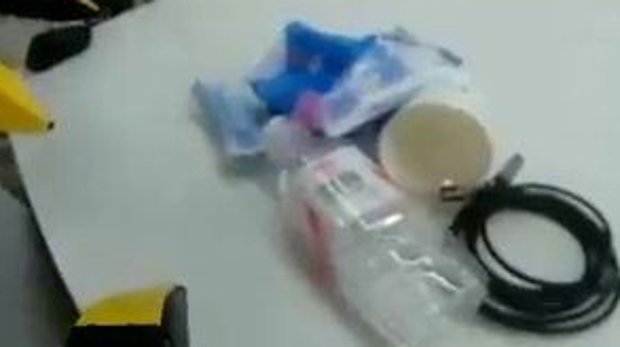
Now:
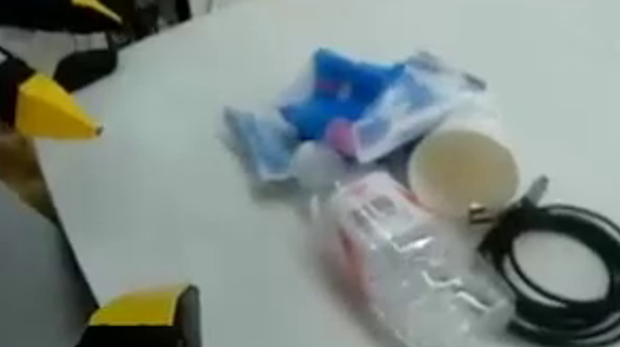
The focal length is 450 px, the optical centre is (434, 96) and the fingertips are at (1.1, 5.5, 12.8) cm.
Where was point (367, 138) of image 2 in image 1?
[336, 111]
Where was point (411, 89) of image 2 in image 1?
[383, 62]
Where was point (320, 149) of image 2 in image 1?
[289, 123]
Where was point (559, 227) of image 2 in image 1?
[534, 206]
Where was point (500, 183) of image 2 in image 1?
[473, 160]
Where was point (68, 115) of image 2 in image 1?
[18, 104]
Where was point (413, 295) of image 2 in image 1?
[381, 273]
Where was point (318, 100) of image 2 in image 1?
[289, 73]
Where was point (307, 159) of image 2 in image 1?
[276, 134]
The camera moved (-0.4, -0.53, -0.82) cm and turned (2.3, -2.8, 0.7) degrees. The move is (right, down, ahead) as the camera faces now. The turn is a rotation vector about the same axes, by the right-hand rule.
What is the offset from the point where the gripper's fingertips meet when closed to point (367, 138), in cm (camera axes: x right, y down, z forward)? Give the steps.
Same point in image 1: (336, 111)
Lens distortion: small
Without the rotation = (336, 111) rotated by (-2.3, 2.8, -0.7) degrees = (359, 130)
Parallax in x = 359 - 367 = -8 px, too small to triangulate
Estimated depth ≈ 26.7 cm
Right of the camera = (x - centre x) * depth / focal length = (367 - 434) * 26.7 / 450 = -4.0 cm
Down from the camera = (y - centre y) * depth / focal length = (138 - 96) * 26.7 / 450 = 2.5 cm
From the fingertips = (right, down, depth) - fingertips = (-4.0, 2.5, 26.7) - (1.1, 5.5, 12.8) = (-5.1, -3.0, 13.9) cm
Is that point where the fingertips would close? no
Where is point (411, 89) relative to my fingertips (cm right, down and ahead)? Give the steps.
Same point in image 1: (383, 62)
Lens distortion: small
Without the rotation = (383, 62) rotated by (-2.3, 2.8, -0.7) degrees = (405, 81)
Parallax in y = 81 - 89 = -8 px, too small to triangulate
Estimated depth ≈ 28.1 cm
Right of the camera = (x - centre x) * depth / focal length = (411 - 434) * 28.1 / 450 = -1.4 cm
Down from the camera = (y - centre y) * depth / focal length = (89 - 96) * 28.1 / 450 = -0.4 cm
From the fingertips = (right, down, depth) - fingertips = (-1.4, -0.4, 28.1) - (1.1, 5.5, 12.8) = (-2.5, -5.9, 15.3) cm
Is that point where the fingertips would close? no
